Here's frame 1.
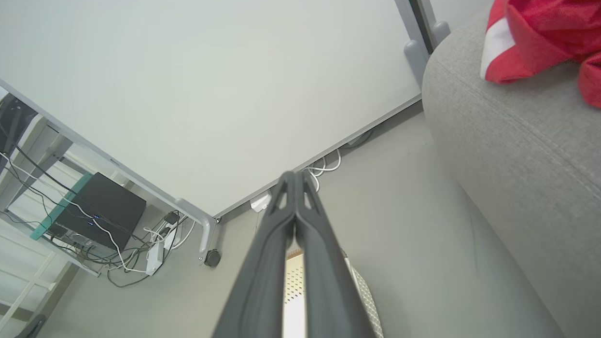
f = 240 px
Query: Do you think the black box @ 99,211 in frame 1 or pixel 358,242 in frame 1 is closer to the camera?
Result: pixel 358,242 in frame 1
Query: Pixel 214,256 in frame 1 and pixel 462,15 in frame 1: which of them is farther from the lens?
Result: pixel 214,256 in frame 1
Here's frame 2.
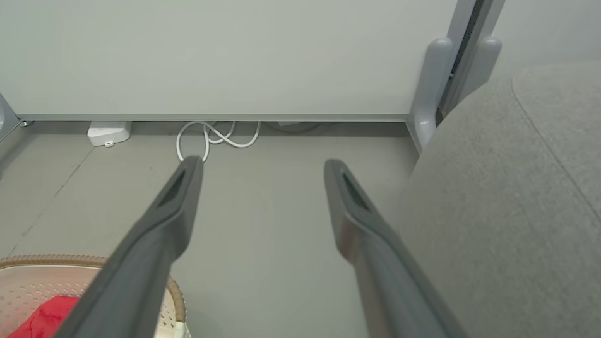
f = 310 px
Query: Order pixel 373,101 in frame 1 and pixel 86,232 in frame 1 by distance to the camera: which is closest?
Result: pixel 373,101 in frame 1
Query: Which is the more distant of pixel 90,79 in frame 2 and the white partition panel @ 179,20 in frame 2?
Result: pixel 90,79 in frame 2
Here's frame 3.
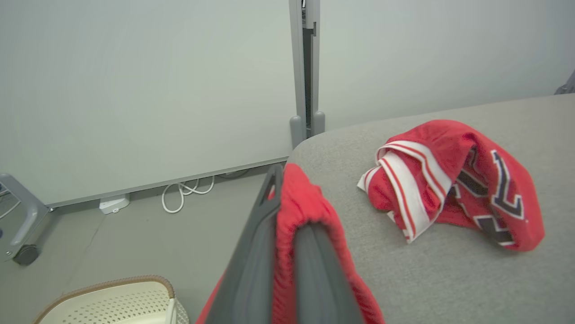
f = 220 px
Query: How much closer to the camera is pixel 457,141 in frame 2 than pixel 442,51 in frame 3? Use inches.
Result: 13.9
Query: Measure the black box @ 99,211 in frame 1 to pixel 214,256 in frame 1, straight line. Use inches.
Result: 52.7
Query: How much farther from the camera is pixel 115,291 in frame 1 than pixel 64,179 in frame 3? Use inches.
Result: 24.5
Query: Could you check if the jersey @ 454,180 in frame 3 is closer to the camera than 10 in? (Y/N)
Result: Y
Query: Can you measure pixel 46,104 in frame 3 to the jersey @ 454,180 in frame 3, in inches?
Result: 33.7
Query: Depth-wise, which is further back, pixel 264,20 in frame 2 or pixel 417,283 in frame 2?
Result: pixel 264,20 in frame 2
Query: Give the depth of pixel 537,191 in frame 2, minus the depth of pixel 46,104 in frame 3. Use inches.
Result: -13.0
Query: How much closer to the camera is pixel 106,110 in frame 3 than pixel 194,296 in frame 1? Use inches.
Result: 11.3
